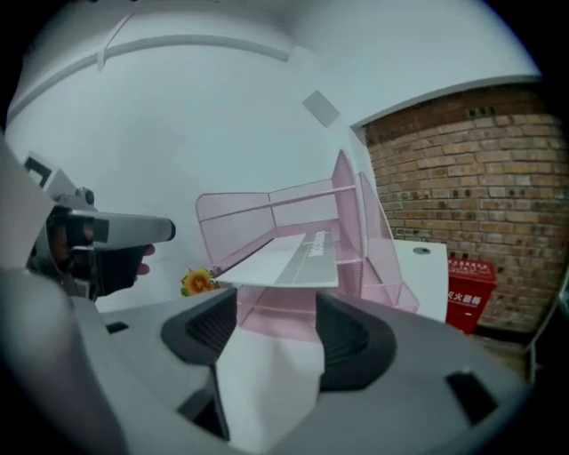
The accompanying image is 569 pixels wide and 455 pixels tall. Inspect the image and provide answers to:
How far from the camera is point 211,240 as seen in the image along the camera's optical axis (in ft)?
0.71

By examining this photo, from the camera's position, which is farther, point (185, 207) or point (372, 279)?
point (185, 207)

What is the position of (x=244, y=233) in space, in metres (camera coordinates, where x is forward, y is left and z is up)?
(0.309, 0.084, -0.014)

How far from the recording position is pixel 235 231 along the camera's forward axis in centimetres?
27.8

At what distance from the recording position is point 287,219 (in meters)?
0.46

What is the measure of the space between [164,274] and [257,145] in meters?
0.65

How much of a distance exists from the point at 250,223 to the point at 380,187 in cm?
89.6

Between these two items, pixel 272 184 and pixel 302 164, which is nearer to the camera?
pixel 272 184

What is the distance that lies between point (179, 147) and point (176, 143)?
2.3cm

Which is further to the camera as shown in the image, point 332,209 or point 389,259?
point 332,209

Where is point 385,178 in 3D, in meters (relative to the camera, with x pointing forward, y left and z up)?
(0.711, -0.686, 0.319)

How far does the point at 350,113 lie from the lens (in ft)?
2.03

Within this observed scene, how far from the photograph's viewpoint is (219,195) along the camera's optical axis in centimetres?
25.0

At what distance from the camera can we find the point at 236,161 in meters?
0.51

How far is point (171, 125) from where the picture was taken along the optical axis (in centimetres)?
36.2

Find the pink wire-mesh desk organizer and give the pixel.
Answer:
[356,223]

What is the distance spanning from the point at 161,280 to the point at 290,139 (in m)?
0.86

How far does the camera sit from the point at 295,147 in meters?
0.65
